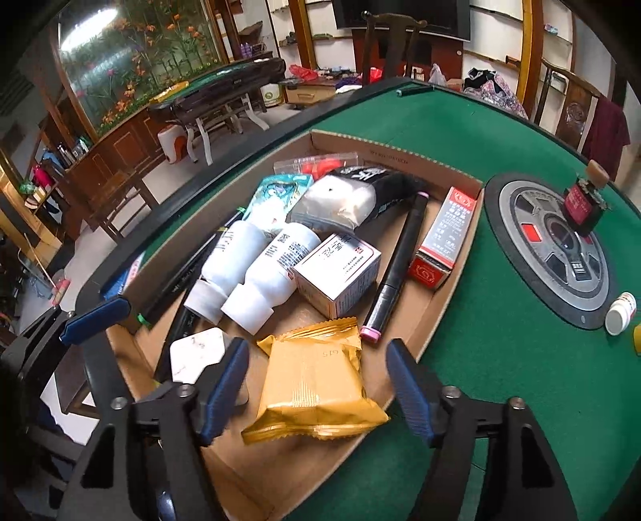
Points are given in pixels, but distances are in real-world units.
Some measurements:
Input: Point 487,122 and point 145,297: distance? Round it. Write numbers in words.
Output: sixty-one centimetres
Input: Of point 442,95 and point 145,297, is the latter farther from the camera? Yes or no?
Output: no
Input: Which has more distance from the camera: point 379,257 or point 225,389?
Output: point 379,257
